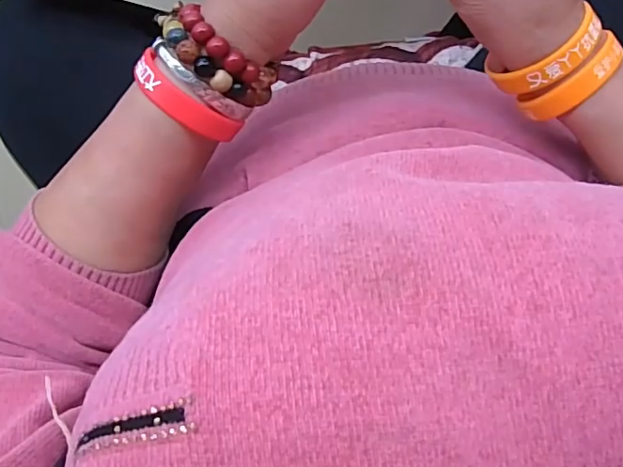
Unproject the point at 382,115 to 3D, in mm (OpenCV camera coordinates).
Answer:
(36, -61, 290)

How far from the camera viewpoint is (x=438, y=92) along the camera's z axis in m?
0.303

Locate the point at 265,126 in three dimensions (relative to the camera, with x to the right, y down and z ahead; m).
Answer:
(-0.026, -0.059, 0.315)

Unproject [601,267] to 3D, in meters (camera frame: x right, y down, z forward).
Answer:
(0.082, 0.009, 0.149)

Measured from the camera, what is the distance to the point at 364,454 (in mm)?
132

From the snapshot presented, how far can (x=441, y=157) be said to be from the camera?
0.701 feet

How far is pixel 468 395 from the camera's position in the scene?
0.465ft

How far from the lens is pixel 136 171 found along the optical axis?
258mm

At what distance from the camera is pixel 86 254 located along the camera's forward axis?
0.871 feet

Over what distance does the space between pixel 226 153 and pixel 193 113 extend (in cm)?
6.6

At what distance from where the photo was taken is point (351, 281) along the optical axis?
6.08 inches

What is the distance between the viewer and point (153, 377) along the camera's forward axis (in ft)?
0.475

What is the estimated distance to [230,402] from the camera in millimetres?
136

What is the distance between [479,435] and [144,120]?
0.197 m
